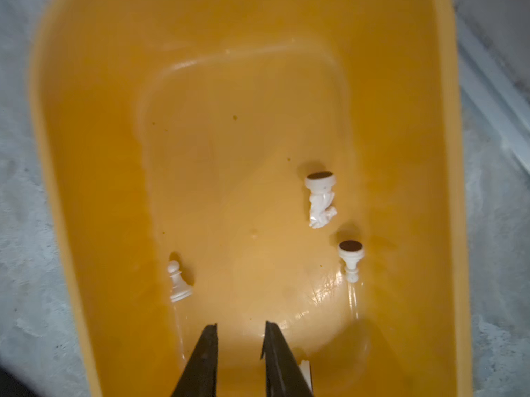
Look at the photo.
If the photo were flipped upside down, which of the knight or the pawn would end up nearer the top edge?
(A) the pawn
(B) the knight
A
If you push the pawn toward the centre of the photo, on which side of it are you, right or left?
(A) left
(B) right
B
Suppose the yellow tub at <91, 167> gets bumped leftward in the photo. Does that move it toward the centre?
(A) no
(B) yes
A
